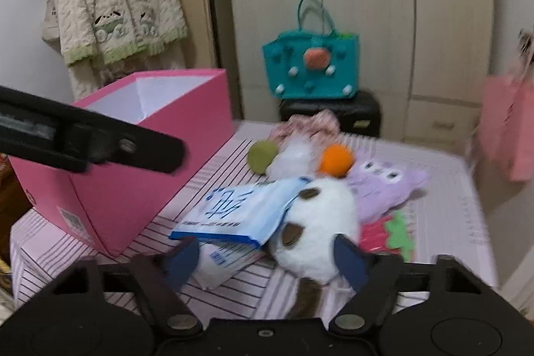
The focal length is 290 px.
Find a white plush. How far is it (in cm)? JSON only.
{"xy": [327, 215], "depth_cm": 20.4}
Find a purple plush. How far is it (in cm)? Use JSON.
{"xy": [380, 184], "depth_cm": 27.8}
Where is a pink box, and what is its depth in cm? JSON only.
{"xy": [105, 205], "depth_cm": 23.5}
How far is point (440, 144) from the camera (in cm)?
106.3
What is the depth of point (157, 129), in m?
0.286
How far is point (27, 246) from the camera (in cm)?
26.3
